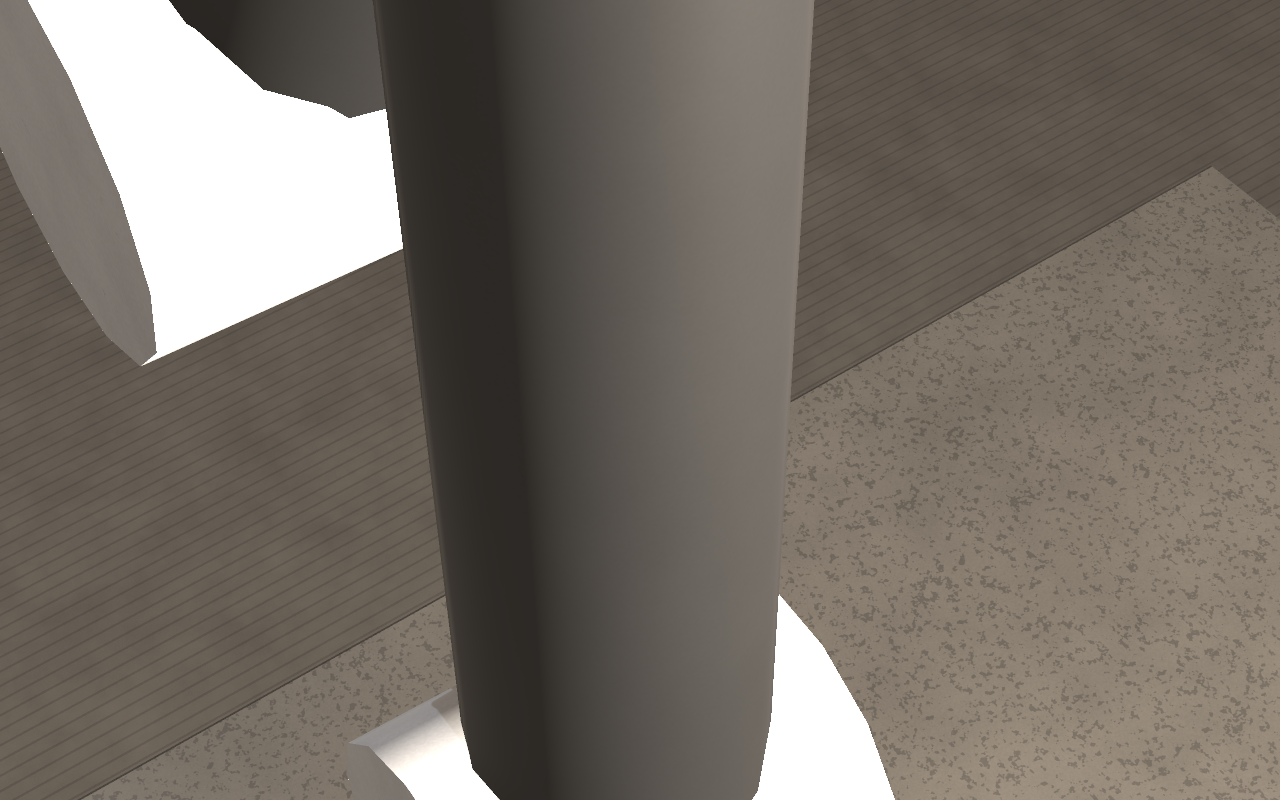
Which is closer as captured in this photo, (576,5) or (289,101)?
(576,5)

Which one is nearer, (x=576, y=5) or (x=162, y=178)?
(x=576, y=5)

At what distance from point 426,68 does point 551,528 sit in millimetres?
94

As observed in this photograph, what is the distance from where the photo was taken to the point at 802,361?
1.973 meters

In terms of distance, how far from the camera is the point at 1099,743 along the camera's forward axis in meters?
0.732

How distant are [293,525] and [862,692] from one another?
1.166 meters

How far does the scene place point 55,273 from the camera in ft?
6.691

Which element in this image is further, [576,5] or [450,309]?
[450,309]

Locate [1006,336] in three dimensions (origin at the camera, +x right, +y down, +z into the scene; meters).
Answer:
(0.136, -0.024, 0.847)

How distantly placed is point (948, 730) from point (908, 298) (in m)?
1.308

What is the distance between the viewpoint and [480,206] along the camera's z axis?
1.083ft

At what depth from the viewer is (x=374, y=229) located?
1.261ft

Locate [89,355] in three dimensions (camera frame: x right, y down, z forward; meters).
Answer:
(-0.477, -0.039, 1.976)

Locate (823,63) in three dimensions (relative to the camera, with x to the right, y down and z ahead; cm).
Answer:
(17.9, -32.9, 222.6)

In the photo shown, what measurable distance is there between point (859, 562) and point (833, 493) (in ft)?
0.101

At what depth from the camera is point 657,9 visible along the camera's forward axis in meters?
0.299

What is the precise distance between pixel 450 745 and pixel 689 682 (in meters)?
0.075

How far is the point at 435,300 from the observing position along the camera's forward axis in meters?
0.357

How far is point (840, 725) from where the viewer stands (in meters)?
0.482

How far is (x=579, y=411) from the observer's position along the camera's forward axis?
357mm

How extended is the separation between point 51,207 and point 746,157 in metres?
0.140
